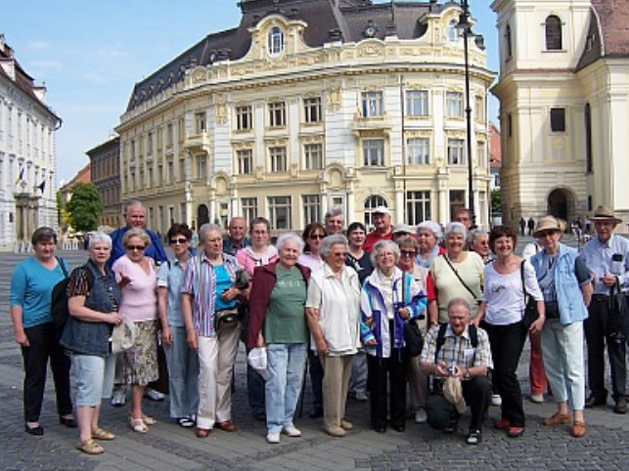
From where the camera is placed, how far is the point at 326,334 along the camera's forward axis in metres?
6.80

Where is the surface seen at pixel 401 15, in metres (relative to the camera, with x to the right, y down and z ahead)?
(6.01, -15.22, 51.22)

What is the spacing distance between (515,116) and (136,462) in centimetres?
5148

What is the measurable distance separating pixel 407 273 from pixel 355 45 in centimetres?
4598

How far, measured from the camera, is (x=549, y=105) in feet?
174

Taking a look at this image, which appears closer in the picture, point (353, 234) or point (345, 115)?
point (353, 234)

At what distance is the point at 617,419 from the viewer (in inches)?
277

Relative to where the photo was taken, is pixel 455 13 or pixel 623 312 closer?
pixel 623 312

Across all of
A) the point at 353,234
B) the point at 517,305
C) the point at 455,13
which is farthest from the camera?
the point at 455,13

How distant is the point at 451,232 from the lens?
276 inches

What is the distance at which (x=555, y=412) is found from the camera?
7.41 m

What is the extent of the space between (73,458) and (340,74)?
46782 millimetres

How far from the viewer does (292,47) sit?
174 feet

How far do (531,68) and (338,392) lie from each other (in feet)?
165

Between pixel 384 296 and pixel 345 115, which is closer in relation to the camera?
pixel 384 296

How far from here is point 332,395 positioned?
6.84 metres

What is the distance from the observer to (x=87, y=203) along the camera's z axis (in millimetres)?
71473

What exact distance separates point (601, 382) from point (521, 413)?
56.2 inches

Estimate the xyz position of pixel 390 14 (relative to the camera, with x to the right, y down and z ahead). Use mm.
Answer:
(5267, -15296, 51273)

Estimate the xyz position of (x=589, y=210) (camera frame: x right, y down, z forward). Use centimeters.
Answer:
(1940, -176, 5228)

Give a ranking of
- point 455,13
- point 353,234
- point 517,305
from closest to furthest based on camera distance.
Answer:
point 517,305 < point 353,234 < point 455,13

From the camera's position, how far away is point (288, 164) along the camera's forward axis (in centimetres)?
5390

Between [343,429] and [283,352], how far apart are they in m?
0.95
